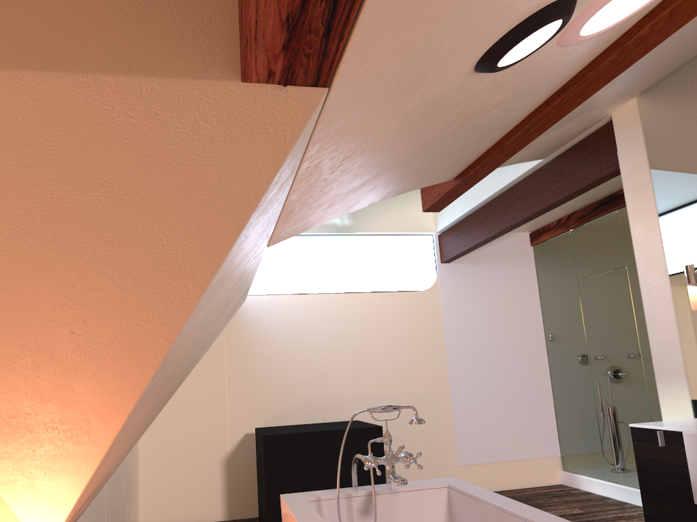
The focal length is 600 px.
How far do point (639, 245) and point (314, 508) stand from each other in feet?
7.06

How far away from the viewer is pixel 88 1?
2.74 feet

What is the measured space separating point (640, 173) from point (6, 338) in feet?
10.1

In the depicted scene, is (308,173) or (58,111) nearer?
(58,111)

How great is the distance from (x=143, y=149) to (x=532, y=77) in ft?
4.03

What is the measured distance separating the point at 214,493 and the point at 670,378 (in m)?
3.75

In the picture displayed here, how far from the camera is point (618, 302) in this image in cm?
496

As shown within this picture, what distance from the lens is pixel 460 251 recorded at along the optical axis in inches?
217

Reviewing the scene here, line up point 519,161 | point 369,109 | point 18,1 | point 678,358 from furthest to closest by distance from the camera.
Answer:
1. point 519,161
2. point 678,358
3. point 369,109
4. point 18,1

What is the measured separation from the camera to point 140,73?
827 millimetres

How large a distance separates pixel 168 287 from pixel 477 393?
5.03 metres

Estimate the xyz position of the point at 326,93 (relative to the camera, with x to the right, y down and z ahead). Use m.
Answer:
(-0.03, -0.28, 0.90)

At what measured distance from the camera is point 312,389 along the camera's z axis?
18.0 ft

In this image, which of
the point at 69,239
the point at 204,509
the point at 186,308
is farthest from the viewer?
the point at 204,509

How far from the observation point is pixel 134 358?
134 cm

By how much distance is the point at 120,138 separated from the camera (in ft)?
2.93

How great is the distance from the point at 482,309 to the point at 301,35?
17.9 ft

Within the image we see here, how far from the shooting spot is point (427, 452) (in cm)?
563

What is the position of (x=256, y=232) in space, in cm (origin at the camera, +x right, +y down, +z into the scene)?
(-20, -11, 132)

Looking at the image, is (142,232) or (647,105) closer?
(142,232)

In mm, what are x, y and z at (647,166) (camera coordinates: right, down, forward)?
(1557, -620, 3140)

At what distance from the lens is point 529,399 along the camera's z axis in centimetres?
593
